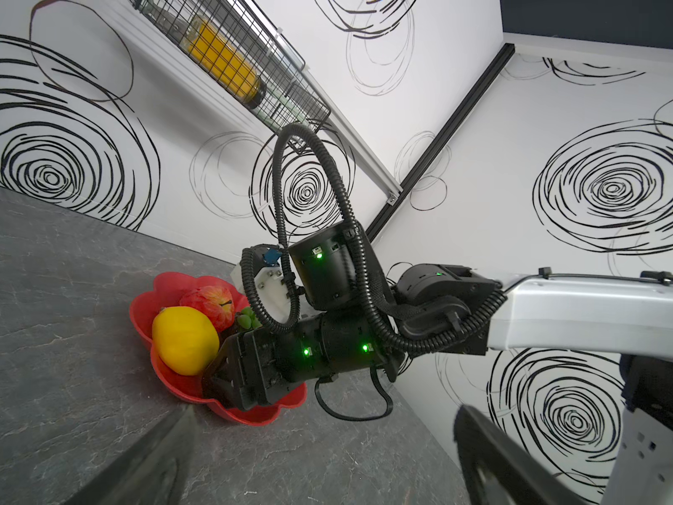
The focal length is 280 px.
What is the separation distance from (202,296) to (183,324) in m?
0.058

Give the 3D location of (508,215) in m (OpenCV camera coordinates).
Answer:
(0.464, -0.094, 0.783)

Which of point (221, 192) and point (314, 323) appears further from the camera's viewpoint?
point (221, 192)

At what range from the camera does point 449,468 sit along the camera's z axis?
1.976 feet

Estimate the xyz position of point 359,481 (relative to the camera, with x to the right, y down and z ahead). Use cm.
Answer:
(3.2, 30.6, 40.1)

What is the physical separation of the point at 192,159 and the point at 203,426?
466 mm

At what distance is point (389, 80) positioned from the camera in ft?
2.382

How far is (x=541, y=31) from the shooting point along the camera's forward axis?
82.1 centimetres

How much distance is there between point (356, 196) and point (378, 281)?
26.63 inches

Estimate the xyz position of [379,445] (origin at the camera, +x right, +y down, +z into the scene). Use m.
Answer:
(0.076, 0.322, 0.502)

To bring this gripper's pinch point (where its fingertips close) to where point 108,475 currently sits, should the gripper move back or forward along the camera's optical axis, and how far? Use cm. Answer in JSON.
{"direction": "back", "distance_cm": 3.2}

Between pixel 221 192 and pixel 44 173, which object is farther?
pixel 221 192

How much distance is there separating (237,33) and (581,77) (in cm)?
87.2

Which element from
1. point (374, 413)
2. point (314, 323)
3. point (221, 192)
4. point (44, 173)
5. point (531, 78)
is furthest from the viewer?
point (531, 78)

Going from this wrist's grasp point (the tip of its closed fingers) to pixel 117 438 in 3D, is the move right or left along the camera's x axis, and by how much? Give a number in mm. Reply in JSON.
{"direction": "left", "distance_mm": 193}

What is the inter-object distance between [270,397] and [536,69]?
3.517 ft

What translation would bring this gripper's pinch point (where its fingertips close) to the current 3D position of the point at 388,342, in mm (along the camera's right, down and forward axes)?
(46, 15, 133)

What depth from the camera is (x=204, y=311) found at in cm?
37.2

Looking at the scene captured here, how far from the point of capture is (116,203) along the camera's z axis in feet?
1.716

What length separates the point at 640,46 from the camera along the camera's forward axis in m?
0.690

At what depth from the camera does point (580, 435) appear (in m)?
0.586

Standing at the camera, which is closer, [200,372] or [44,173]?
[200,372]

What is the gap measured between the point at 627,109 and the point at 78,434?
112.2 cm

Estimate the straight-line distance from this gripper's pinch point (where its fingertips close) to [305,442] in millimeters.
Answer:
360

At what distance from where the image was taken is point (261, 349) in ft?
0.875

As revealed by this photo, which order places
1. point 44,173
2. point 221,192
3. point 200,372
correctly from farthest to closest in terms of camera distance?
point 221,192, point 44,173, point 200,372

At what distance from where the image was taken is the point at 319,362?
0.258m
